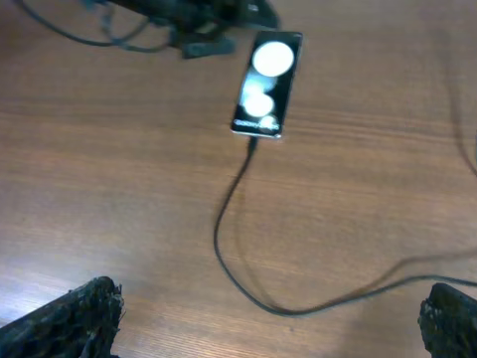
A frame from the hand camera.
What is the remaining forward travel for the fingers to reach the phone at pixel (267,83) in cm? Return JSON.
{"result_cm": 38.9}

From the wrist camera, does the phone at pixel (267,83) show up left or right of the gripper? Return JSON.
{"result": "left"}

Hand frame: the phone at pixel (267,83)'s up/down offset from the tool axis in cm? Return JSON. Use signs: + is down.
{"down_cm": -0.6}

